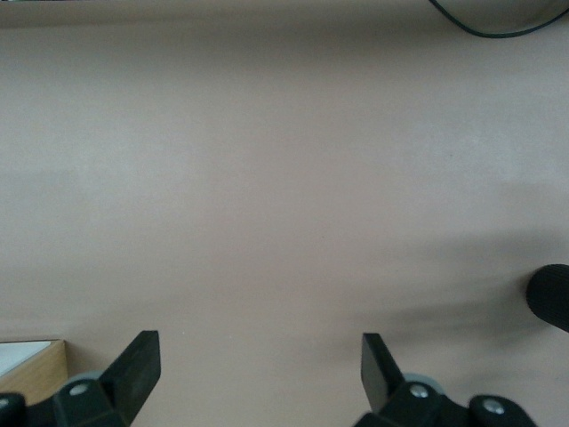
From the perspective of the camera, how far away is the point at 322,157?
535mm

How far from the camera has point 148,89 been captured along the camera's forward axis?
1.725 ft

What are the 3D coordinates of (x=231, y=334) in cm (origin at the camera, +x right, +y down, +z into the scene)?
(-8.9, 19.2, 55.4)

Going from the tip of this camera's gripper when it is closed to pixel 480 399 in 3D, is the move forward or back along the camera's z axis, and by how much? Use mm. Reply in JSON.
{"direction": "back", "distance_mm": 64}

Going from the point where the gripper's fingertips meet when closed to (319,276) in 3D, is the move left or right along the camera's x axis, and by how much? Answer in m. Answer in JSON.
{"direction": "right", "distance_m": 0.063}

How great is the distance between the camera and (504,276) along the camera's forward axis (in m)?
0.550

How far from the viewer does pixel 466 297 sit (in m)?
0.552

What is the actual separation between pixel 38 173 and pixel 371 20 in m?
0.567

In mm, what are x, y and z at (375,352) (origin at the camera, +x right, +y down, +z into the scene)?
(33, 52, 129)

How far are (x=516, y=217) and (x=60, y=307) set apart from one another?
0.744 m

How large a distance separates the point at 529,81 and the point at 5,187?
0.834 m

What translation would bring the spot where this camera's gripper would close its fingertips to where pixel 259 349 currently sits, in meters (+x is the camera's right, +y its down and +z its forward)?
(-0.034, 0.158, 0.392)

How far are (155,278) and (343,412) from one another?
37.8cm

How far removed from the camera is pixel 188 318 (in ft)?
1.811

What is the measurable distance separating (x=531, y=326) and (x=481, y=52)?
44.4 cm

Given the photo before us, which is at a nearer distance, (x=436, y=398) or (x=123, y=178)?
(x=436, y=398)

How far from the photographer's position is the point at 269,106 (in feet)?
1.734

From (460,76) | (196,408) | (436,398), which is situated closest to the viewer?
(436,398)

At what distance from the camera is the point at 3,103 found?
527mm

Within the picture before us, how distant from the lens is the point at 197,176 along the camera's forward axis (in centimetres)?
53.6

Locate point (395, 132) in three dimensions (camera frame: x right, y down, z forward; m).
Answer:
(0.168, -0.128, 0.532)

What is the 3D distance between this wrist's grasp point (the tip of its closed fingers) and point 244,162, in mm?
401

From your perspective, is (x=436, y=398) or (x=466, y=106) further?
(x=466, y=106)

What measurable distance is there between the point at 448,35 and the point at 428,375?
0.541 metres

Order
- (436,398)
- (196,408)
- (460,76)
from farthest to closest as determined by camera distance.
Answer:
(196,408) > (460,76) > (436,398)

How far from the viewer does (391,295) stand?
0.551 m

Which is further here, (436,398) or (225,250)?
(225,250)
